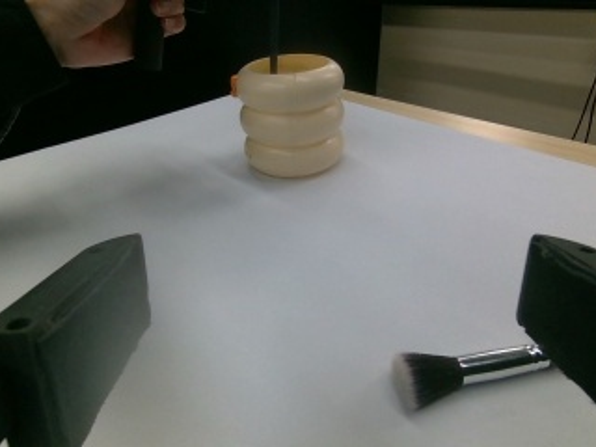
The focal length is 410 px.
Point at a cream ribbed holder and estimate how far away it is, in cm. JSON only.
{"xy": [291, 110], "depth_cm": 35.4}
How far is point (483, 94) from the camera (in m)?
1.447
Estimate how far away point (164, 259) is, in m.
0.302
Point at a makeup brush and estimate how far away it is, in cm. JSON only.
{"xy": [431, 377], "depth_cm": 18.7}
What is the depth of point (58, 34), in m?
0.302
